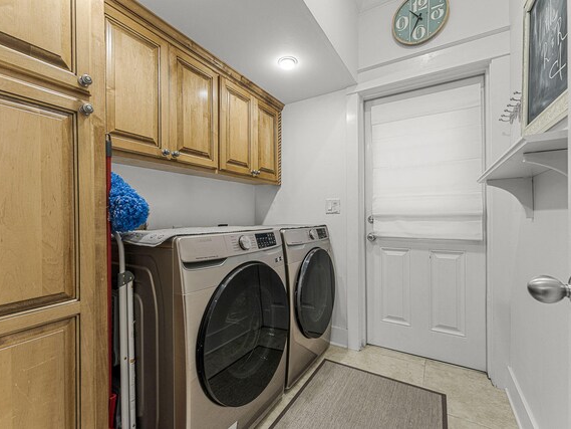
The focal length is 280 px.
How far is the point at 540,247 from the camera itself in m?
1.19

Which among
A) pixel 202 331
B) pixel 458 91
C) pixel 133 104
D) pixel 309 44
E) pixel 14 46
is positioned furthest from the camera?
pixel 458 91

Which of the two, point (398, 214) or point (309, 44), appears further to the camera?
point (398, 214)

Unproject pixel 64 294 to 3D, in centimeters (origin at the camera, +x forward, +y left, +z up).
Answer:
(79, 64, -23)

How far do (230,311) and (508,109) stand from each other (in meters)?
1.97

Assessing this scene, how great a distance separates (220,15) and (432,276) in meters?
2.14

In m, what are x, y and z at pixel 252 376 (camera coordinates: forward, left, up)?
(1.31, 0.16, -0.77)

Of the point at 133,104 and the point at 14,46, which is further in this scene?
the point at 133,104

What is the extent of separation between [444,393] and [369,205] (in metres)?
1.31

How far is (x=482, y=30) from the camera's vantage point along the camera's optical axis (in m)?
1.75

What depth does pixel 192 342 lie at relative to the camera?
1.02m

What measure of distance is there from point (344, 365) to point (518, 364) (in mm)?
980

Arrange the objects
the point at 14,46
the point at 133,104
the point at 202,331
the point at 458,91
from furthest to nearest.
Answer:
the point at 458,91
the point at 133,104
the point at 202,331
the point at 14,46

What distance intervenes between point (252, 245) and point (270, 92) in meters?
1.46

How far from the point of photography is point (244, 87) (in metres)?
2.02

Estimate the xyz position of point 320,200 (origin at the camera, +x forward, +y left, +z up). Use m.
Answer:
(2.29, -0.29, 0.12)

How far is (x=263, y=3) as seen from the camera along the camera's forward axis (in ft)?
4.32

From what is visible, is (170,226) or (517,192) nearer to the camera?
(517,192)

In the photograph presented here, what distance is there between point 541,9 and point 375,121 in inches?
44.4

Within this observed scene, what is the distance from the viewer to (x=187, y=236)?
1.05 meters

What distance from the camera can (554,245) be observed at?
1.05 metres

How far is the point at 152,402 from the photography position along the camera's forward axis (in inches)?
42.6

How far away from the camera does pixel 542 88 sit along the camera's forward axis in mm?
1102
